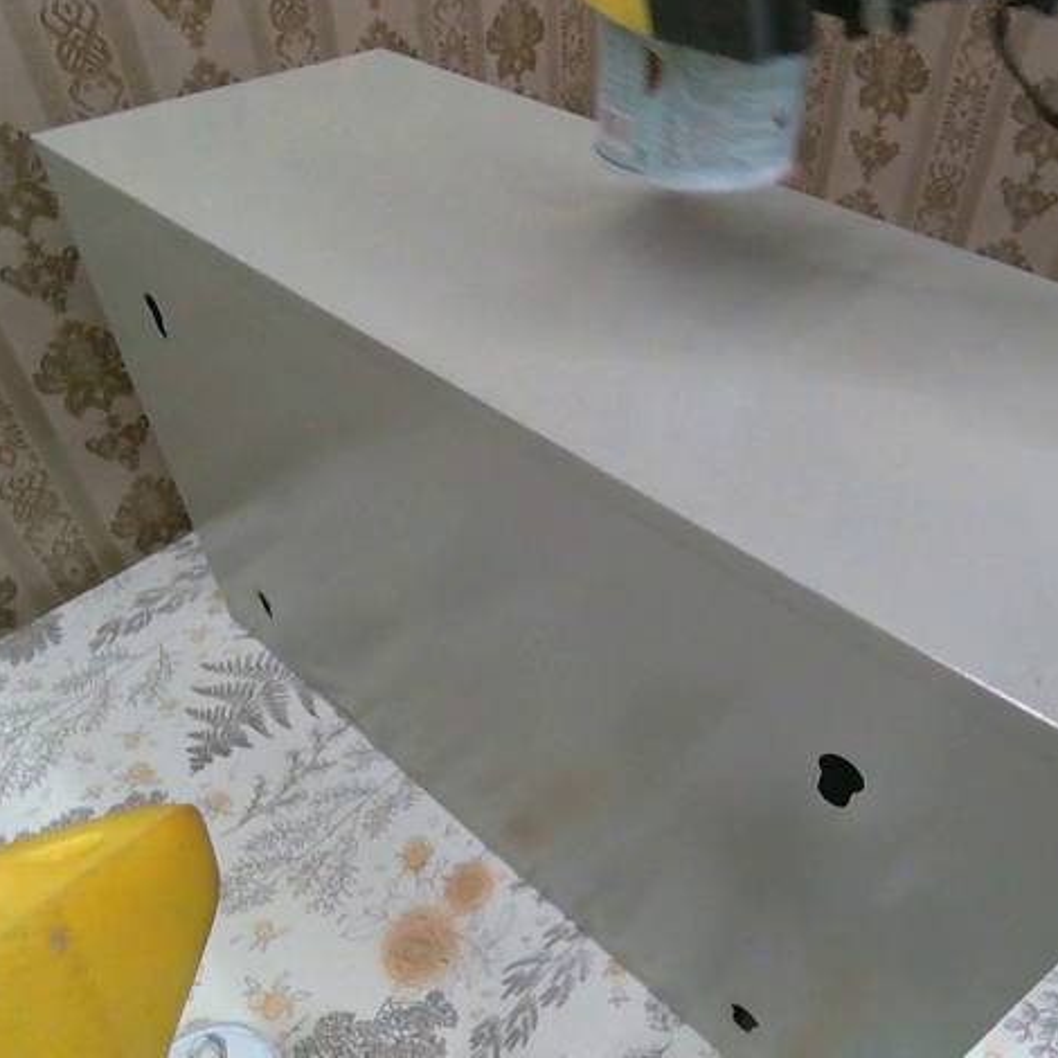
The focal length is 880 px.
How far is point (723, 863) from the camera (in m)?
0.330
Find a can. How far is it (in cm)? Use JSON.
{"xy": [694, 122], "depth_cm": 28.0}
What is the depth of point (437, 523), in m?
0.336
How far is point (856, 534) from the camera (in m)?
0.238
